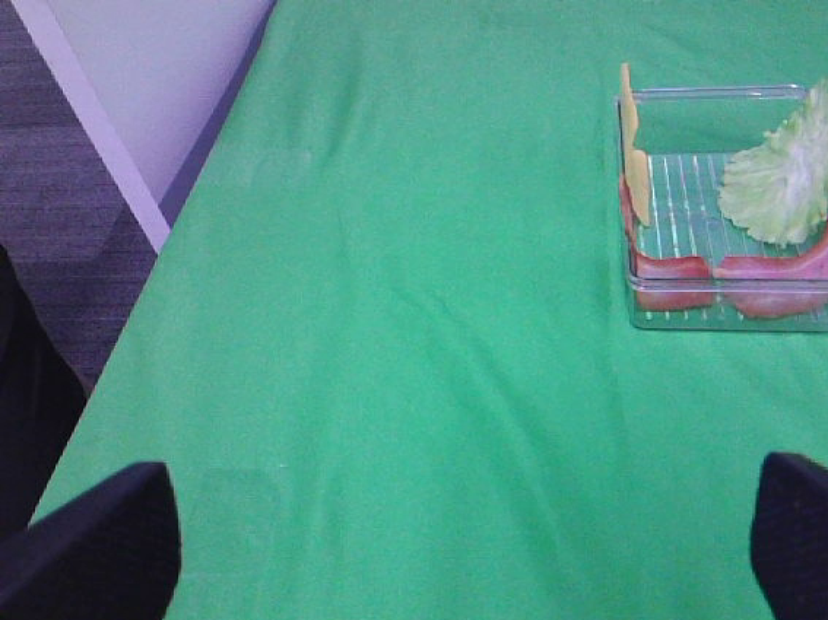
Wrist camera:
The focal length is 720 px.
### Should the TCP slide left or right to align with the lettuce at [780, 188]? Reply in plain English.
The answer is right.

### How far ahead of your fingertips is the lettuce at [780, 188], counting only the way the gripper faces? Reply in plain English.
Still 37.6 cm.

